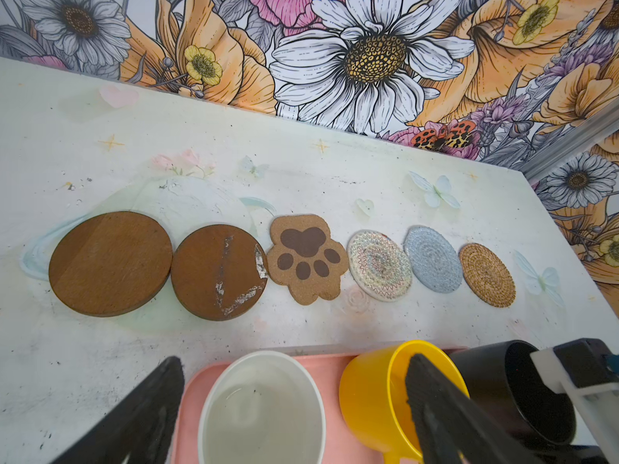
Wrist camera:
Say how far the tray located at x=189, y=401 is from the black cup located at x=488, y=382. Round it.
about 0.28 m
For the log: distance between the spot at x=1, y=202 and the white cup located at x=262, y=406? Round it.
about 0.34 m
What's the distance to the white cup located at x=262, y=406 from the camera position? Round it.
about 0.26 m
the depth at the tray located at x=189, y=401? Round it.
about 0.24 m
